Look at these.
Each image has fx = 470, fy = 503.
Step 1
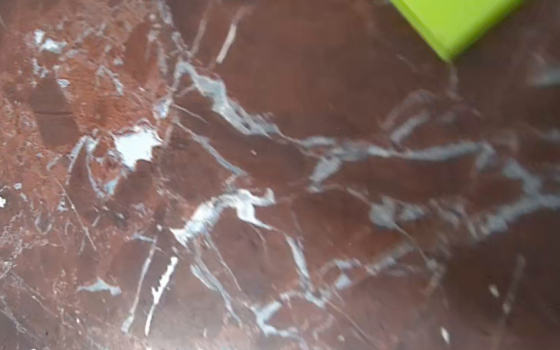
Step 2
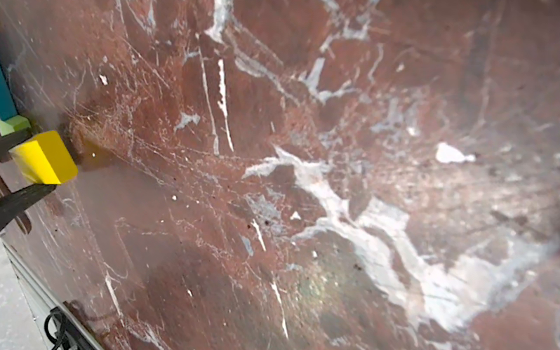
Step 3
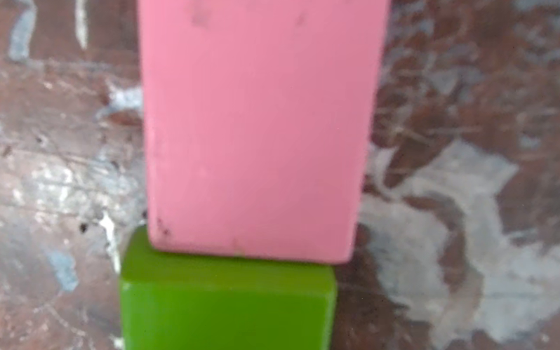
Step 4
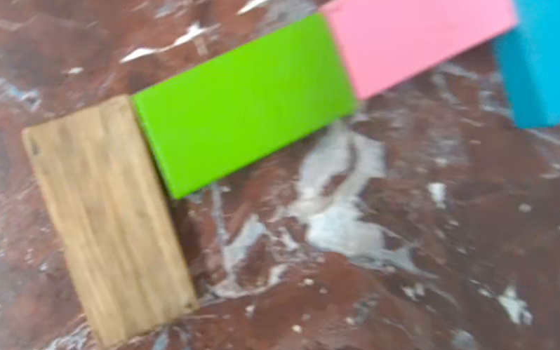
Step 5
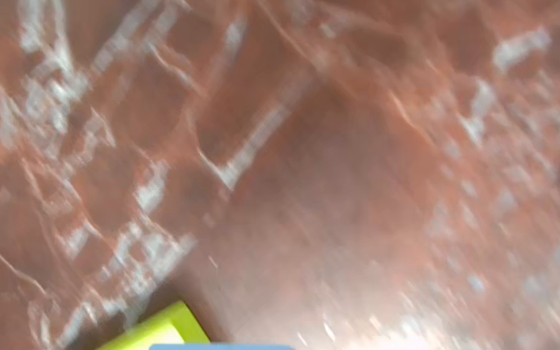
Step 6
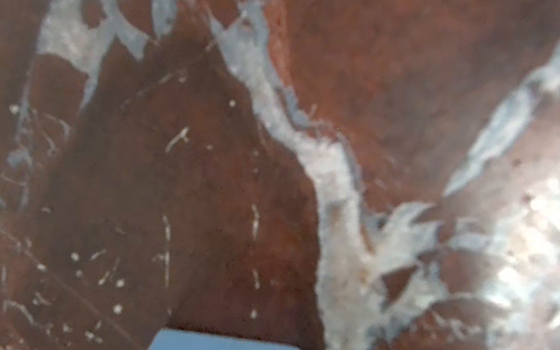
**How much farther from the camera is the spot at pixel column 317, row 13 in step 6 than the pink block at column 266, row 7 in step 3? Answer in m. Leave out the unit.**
0.023

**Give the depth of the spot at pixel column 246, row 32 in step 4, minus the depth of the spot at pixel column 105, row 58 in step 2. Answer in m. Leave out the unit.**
-0.068

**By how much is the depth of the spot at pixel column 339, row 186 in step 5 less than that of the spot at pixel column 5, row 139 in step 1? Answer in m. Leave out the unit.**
0.047

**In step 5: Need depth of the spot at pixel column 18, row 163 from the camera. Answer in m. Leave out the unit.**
0.166

